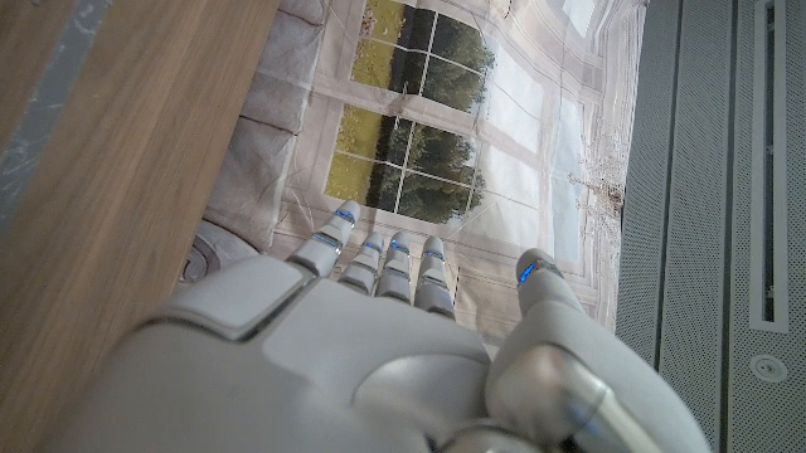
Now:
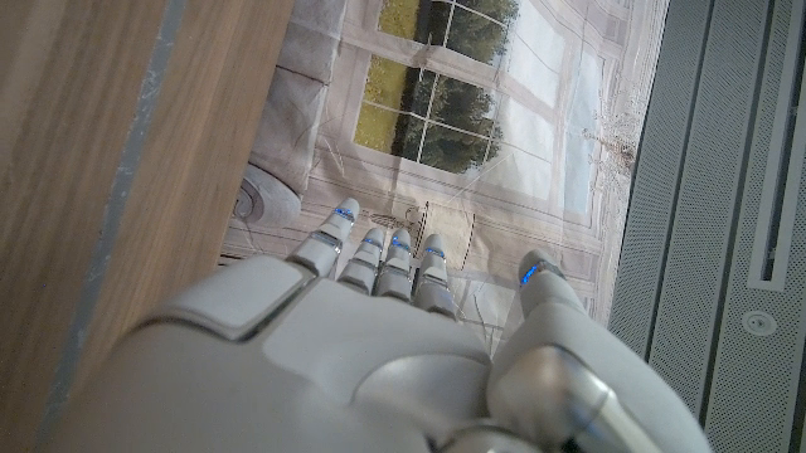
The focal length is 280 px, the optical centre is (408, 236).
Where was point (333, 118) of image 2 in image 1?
[301, 170]
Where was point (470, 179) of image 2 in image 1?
[452, 229]
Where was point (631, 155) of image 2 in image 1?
[619, 198]
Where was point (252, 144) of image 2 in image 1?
[208, 198]
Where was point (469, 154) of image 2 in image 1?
[450, 203]
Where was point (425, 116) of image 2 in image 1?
[402, 165]
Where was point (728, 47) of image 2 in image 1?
[698, 91]
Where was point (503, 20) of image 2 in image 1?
[479, 69]
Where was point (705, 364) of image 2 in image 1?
[718, 415]
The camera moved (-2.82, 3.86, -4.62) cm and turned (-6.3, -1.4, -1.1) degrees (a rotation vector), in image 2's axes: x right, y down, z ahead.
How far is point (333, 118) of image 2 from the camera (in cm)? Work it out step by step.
In image 1: (301, 170)
Lens distortion: small, but non-square pixels can throw off triangulation
Estimated depth ~ 49.7 cm
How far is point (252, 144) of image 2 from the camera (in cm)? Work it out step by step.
In image 1: (208, 198)
Lens distortion: small
With the camera's turn undone = (208, 198) rotated by (6.3, 1.4, 1.1) degrees = (215, 163)
Parallax in x = 215 - 252 = -37 px
Pixels from centre = 215 - 408 = -193 px
Depth = (focal length * move right - pixels from centre * move ahead) / parallax = (280 * (-2.82) - (-193) * (-4.62)) / (-37) = (-789.6 - 891.66) / (-37) = -1681.26 / (-37) = 45.4 cm
